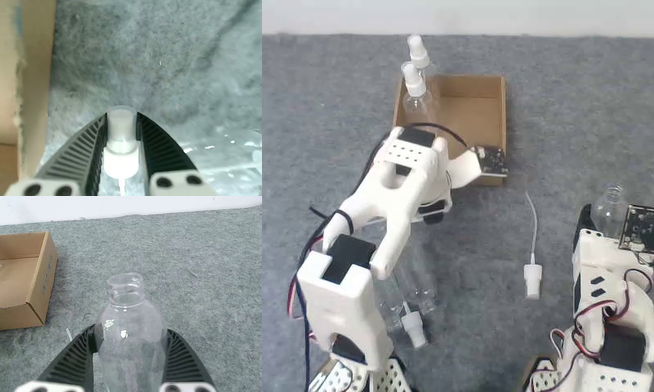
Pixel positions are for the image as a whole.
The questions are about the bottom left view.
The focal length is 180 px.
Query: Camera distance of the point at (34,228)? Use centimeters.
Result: 43.4 centimeters
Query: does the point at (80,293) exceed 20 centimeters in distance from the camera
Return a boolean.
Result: true
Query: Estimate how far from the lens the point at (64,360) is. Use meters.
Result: 0.092 meters
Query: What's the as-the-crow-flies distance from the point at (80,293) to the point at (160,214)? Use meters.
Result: 0.321 meters
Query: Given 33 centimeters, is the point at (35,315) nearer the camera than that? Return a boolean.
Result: true
